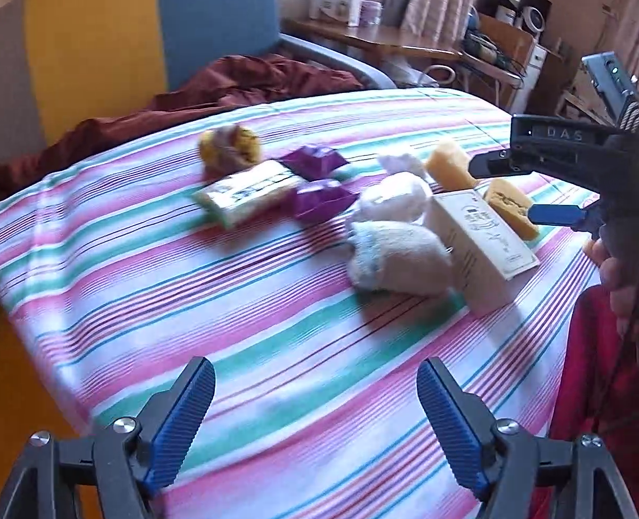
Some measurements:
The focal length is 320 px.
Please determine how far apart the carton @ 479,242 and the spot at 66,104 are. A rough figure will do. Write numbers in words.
ninety-five centimetres
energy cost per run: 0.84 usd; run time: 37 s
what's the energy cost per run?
0.84 usd
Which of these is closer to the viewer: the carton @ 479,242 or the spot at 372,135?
the carton @ 479,242
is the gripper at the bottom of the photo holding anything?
no, its two jaws are open with nothing between them.
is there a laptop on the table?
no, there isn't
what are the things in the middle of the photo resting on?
they're on a table covered with a colorful striped cloth.
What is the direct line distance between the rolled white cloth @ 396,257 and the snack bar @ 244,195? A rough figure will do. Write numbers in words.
fourteen centimetres
